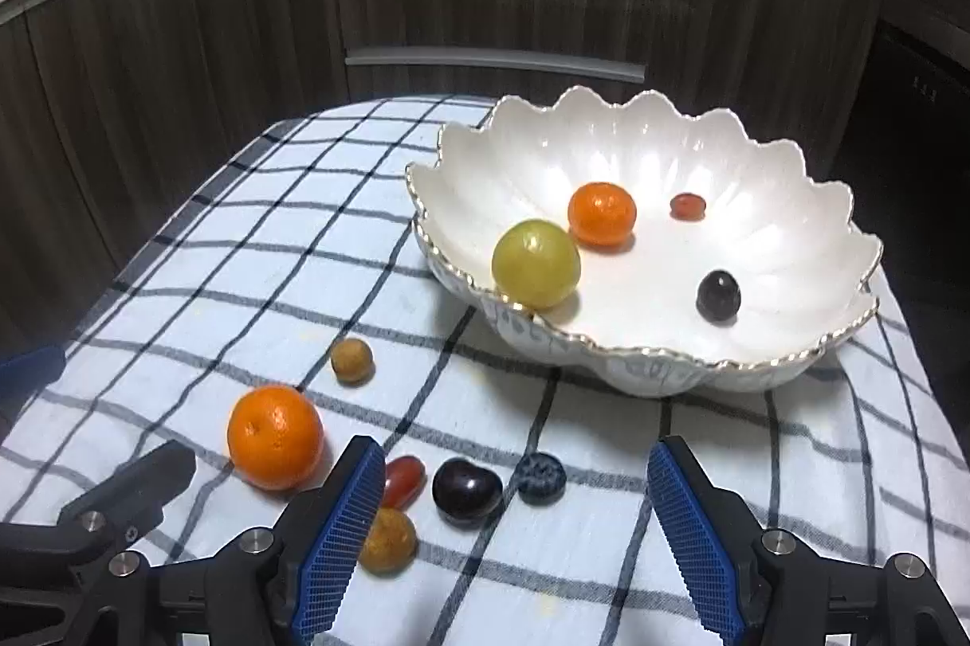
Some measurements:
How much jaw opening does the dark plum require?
0.028 meters
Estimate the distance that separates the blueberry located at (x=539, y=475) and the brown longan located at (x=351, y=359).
0.110 meters
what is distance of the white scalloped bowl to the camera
0.308 meters
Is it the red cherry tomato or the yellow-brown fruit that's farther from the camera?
the red cherry tomato
